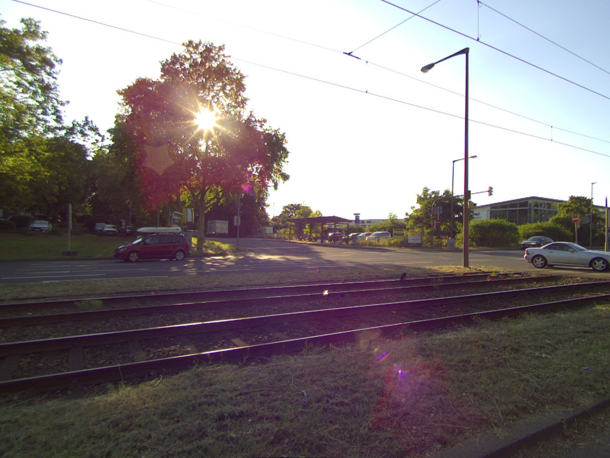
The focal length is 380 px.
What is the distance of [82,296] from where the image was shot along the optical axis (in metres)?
7.79

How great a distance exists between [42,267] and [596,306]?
18456mm

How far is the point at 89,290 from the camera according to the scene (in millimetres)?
8671

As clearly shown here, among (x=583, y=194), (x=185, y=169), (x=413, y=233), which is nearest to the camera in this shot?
(x=185, y=169)

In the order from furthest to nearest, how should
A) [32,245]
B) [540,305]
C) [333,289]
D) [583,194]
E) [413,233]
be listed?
[583,194], [413,233], [32,245], [333,289], [540,305]

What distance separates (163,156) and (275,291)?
30063 millimetres

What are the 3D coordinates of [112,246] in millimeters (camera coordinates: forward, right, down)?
(27424, -14316, 1231)

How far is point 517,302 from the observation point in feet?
29.2

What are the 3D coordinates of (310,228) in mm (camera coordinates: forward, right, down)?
(58312, 744, -44)

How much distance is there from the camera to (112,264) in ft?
57.0

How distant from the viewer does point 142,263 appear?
17860 mm

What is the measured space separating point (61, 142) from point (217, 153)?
21.8m

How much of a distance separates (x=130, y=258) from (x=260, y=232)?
50.8 meters

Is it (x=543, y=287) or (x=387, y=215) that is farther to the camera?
(x=387, y=215)

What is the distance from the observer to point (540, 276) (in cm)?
1486

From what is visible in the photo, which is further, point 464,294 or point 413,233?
point 413,233

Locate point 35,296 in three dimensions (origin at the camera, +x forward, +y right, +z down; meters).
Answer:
(8.02, -5.91, 1.42)

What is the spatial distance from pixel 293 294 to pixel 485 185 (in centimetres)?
3409

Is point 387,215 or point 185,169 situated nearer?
point 185,169

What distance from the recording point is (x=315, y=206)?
2384 inches

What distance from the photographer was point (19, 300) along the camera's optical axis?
24.0ft

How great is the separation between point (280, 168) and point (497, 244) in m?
29.8

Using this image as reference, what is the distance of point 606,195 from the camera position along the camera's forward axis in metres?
73.4
